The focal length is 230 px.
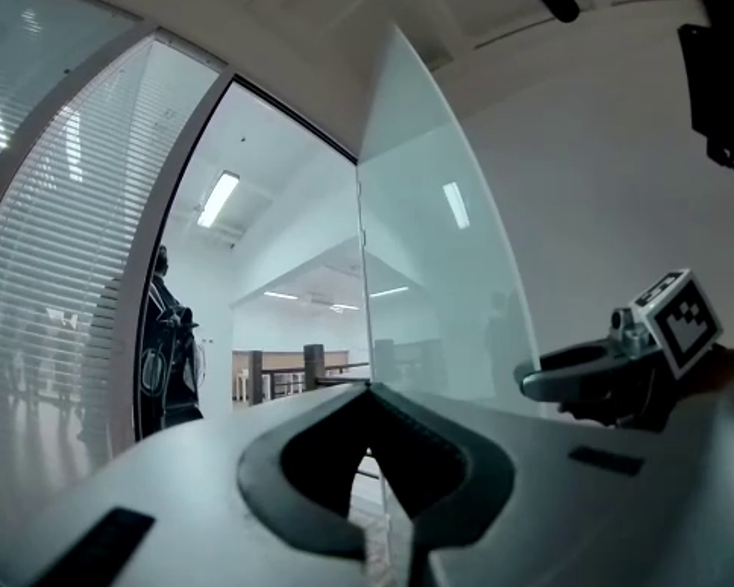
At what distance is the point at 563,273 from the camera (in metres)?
0.696

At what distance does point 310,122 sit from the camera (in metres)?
1.017

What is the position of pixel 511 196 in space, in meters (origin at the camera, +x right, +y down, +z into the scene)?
(0.644, -0.422, 0.855)

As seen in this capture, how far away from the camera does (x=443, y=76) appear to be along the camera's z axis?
4.935 ft

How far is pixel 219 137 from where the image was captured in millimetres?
2128

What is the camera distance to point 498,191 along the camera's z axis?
90.1 centimetres

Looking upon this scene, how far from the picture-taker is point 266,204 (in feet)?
10.857

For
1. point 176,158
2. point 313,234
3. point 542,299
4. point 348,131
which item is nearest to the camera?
point 176,158

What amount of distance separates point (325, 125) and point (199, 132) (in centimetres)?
76.6

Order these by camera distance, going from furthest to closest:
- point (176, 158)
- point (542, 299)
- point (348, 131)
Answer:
point (348, 131)
point (542, 299)
point (176, 158)

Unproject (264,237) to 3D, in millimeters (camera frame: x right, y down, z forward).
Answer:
(-1542, -826, 3208)

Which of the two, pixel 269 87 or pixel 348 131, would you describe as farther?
pixel 348 131

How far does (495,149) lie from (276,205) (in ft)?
9.957

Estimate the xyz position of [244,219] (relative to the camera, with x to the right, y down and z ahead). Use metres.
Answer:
(-2.099, -1.243, 3.529)

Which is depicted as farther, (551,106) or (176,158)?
(551,106)

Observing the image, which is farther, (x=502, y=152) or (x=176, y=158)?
(x=502, y=152)

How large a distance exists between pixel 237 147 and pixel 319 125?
2075 millimetres

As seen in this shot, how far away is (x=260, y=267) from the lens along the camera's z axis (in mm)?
3164

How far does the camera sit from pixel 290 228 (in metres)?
2.776

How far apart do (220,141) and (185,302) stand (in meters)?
2.541

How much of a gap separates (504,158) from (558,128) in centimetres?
40.0

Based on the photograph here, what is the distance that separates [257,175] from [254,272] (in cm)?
143.3

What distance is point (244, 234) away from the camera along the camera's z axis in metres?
3.741
